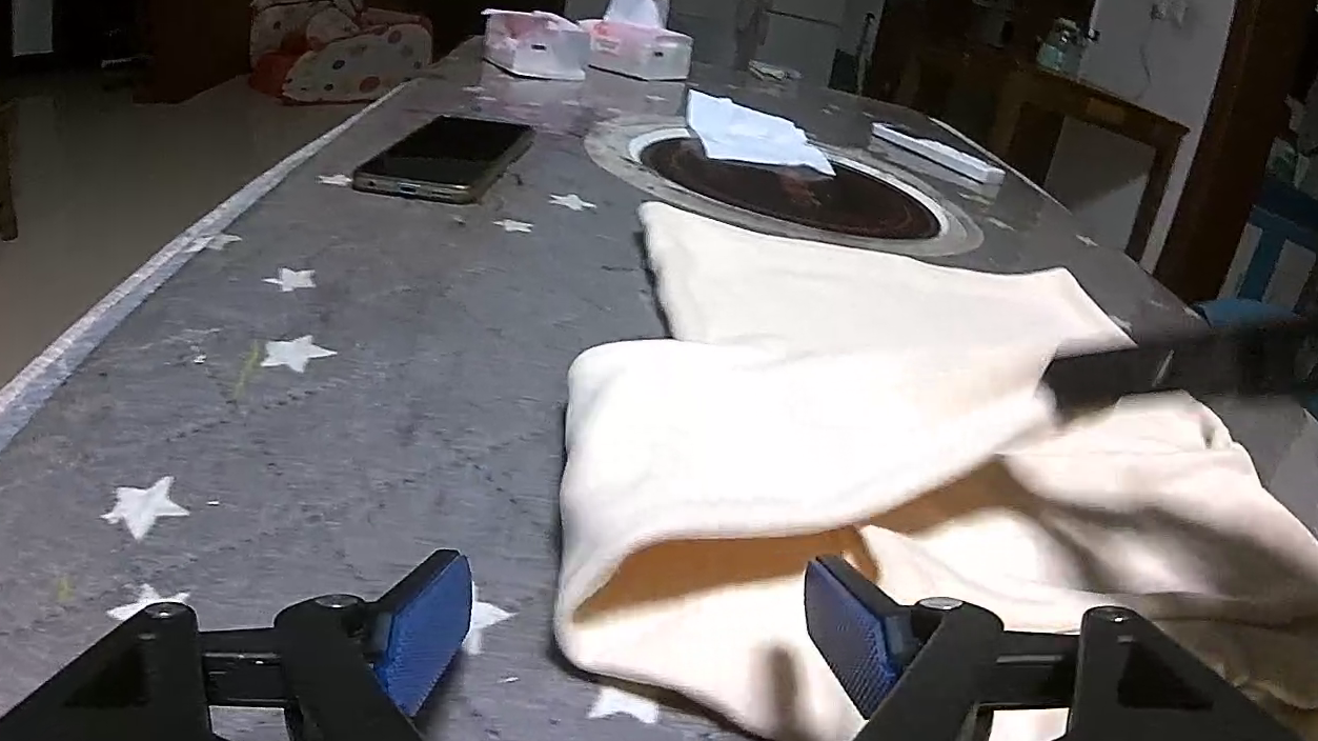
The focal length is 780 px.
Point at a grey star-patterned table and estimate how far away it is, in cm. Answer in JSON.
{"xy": [341, 396], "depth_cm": 24.4}
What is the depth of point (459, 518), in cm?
20.7
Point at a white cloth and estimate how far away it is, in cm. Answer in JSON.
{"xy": [751, 133], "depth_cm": 68.1}
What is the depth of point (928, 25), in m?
4.06
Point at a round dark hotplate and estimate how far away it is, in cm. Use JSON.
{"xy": [804, 201], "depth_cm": 55.1}
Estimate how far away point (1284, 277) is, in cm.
243.1
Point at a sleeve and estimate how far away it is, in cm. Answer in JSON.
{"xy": [793, 438], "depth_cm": 21.2}
